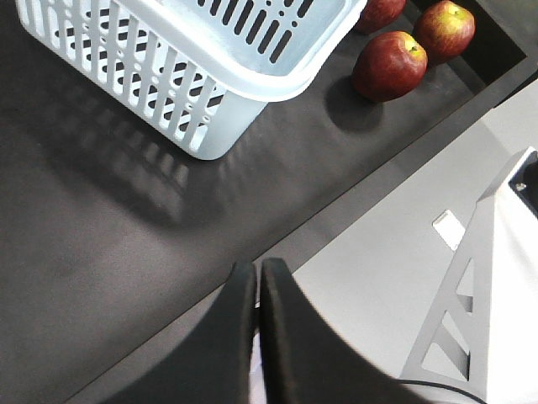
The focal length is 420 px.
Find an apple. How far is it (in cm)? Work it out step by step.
Position in the image: (391, 65)
Edge pixels: (366, 46), (410, 90)
Size in the image = √((410 − 366)² + (90 − 46)²) = 62 px
True size ≈ 7.3 cm
Distance = focal length × true size / size in the image = 420 × 7.3 / 62 = 49.5 cm
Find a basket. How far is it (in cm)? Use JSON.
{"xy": [197, 66], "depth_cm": 26.6}
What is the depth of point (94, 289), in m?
0.310
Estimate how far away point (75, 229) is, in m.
0.324
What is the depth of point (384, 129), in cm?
52.1
